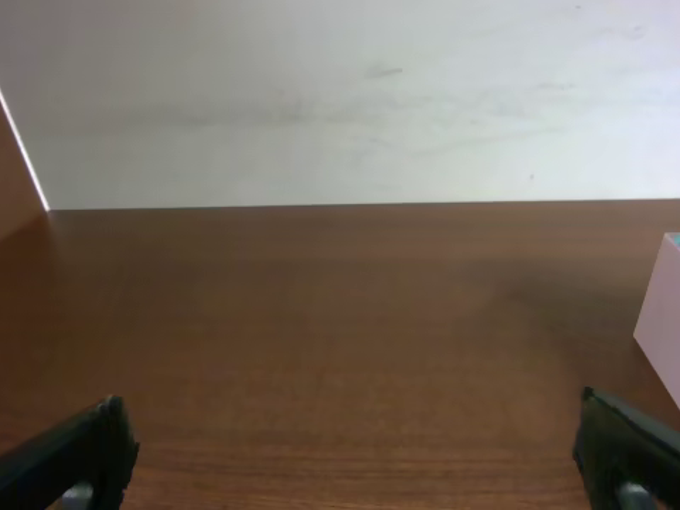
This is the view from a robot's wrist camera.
front-most of the spot at <533, 43>, the spot at <50, 388>: the spot at <50, 388>
depth gap the spot at <435, 193> vs the spot at <631, 461>: 544mm
front-most of the spot at <451, 242>, the spot at <53, 101>: the spot at <451, 242>
lens-to-spot at <267, 241> distance: 562mm
